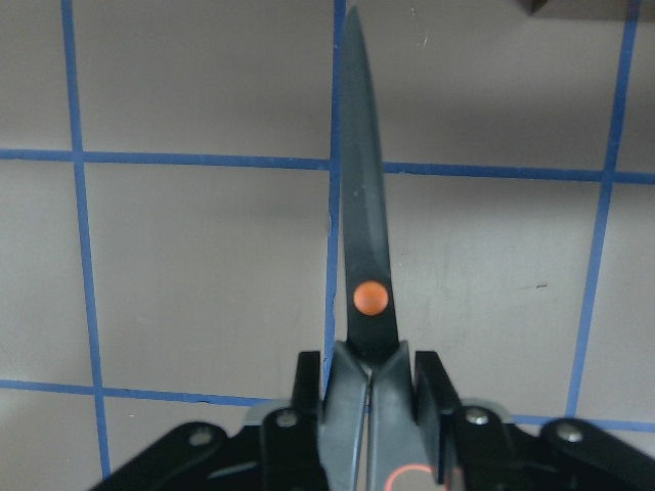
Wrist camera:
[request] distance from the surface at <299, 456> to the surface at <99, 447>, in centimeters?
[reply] around 49.3 cm
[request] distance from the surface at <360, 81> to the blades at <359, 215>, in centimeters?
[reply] around 4.2 cm
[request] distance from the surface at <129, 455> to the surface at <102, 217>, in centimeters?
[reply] around 25.1 cm
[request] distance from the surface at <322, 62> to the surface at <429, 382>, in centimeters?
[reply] around 33.9 cm
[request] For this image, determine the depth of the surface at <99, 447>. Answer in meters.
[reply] around 0.494 m
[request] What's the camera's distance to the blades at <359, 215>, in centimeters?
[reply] around 14.9 cm
